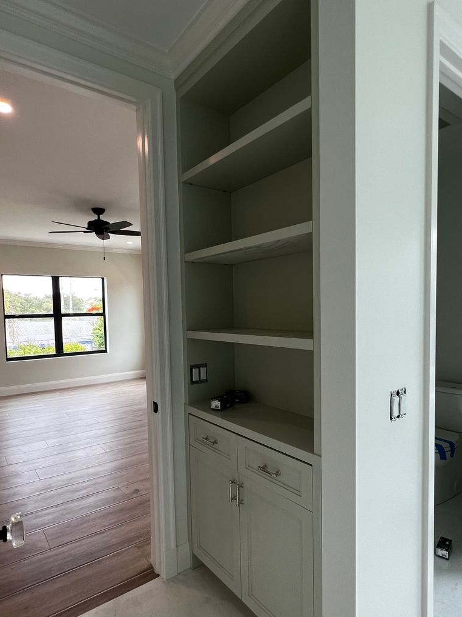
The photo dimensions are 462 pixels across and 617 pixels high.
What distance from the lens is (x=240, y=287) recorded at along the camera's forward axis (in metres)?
2.19

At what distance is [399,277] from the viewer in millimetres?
1278

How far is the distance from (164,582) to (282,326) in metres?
1.48

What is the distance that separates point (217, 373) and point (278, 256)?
73cm

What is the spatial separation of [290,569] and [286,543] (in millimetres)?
93

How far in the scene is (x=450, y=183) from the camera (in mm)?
2987

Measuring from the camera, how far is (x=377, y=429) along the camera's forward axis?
1196mm

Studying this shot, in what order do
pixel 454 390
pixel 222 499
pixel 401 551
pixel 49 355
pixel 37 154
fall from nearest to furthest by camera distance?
pixel 401 551 < pixel 222 499 < pixel 454 390 < pixel 37 154 < pixel 49 355

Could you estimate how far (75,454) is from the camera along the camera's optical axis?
3.82m

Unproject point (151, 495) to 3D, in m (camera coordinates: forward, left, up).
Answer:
(2.03, 0.43, -1.03)

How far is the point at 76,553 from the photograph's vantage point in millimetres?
2198

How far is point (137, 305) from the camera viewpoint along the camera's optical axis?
322 inches

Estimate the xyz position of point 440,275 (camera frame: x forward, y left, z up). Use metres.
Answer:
(3.05, -1.65, 0.25)

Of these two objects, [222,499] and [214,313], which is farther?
[214,313]

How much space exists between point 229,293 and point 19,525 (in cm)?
160

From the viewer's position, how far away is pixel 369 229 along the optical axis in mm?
1169

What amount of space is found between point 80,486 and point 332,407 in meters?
2.74

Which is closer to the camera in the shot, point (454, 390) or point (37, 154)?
point (454, 390)

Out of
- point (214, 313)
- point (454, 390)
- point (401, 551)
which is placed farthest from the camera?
point (454, 390)

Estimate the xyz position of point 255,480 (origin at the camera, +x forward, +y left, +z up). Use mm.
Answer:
(1540, -101, -718)

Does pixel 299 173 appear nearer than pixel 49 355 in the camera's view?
Yes

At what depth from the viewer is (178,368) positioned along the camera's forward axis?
2013 millimetres

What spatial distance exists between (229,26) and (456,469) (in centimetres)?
304
